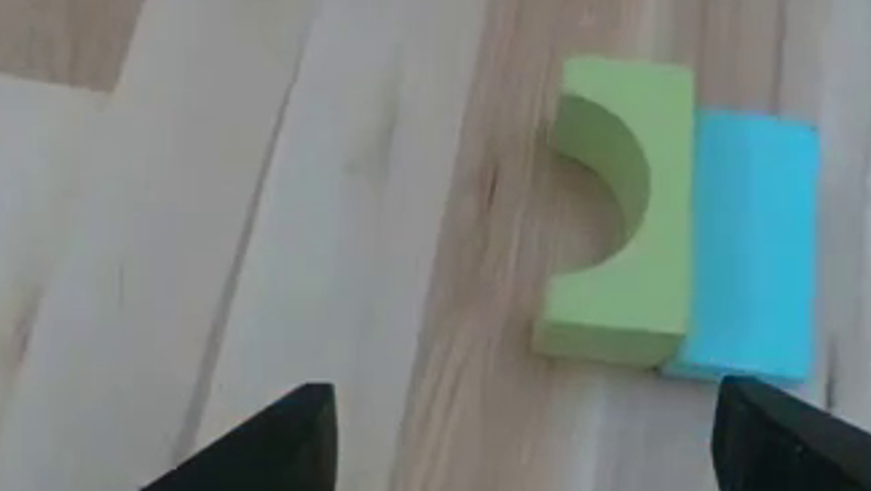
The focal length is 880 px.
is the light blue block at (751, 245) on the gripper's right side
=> Yes
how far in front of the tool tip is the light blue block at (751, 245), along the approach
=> Approximately 8 centimeters
